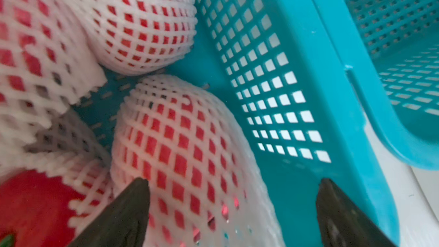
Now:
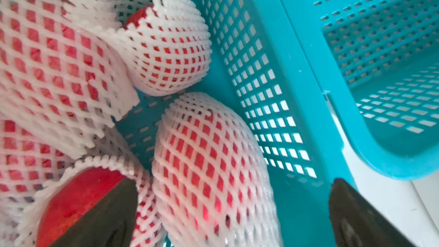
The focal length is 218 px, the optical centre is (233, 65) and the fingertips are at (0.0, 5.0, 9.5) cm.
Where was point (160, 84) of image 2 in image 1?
[133, 57]
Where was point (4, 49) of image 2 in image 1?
out of view
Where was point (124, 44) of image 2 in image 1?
out of view
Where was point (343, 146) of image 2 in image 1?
[365, 127]
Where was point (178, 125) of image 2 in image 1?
[145, 117]
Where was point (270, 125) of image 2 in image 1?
[269, 105]
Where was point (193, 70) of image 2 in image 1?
[175, 40]
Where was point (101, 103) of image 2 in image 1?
[46, 79]
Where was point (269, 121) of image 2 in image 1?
[268, 99]
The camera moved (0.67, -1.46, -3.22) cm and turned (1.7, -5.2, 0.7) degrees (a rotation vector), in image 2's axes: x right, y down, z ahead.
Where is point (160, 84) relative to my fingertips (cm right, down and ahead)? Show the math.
In image 1: (133, 57)
Lens distortion: small
With the camera's turn undone = (133, 57) rotated by (-1.7, 5.2, -0.7) degrees = (156, 65)
Parallax in y = 65 − 84 = -19 px
Pixels from centre = 65 − 65 = 0 px
Depth = (focal length × move down − pixels from centre × move ahead) / parallax = (218 × (-1.46) − 0 × (-3.22)) / (-19) = (-318.28 − 0) / (-19) = -318.28 / (-19) = 16.8 cm
Right of the camera = (x − centre x) × depth / focal length = (160 − 233) × 16.8 / 218 = -5.6 cm
Down from the camera = (y − centre y) × depth / focal length = (84 − 65) × 16.8 / 218 = 1.5 cm
From the fingertips = (right, down, depth) − fingertips = (-5.6, 1.5, 16.8) − (0.0, 5.0, 9.5) = (-5.6, -3.5, 7.3) cm
Is that point where the fingertips would close? no
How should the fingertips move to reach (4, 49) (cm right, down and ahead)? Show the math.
In image 1: out of view, so can't triangulate
Estimated depth ≈ 12.0 cm
Right of the camera = (x − centre x) × depth / focal length = (4 − 233) × 12.0 / 218 = -12.6 cm
Down from the camera = (y − centre y) × depth / focal length = (49 − 65) × 12.0 / 218 = -0.9 cm
From the fingertips = (right, down, depth) − fingertips = (-12.6, -0.9, 12.0) − (0.0, 5.0, 9.5) = (-12.6, -5.9, 2.5) cm
Is that point where the fingertips would close? no
